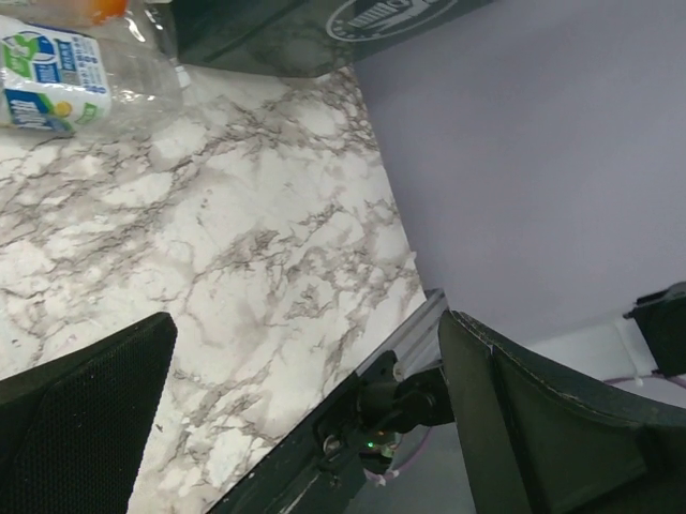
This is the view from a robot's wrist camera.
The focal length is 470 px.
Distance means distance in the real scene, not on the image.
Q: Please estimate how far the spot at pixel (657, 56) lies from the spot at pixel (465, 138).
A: 0.259 m
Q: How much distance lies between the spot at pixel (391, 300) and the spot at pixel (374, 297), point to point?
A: 0.050 m
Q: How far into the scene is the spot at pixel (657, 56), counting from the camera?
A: 0.589 m
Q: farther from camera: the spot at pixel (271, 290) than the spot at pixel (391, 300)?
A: no
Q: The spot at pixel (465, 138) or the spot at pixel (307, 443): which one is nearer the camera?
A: the spot at pixel (307, 443)
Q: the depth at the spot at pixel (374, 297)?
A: 0.687 m
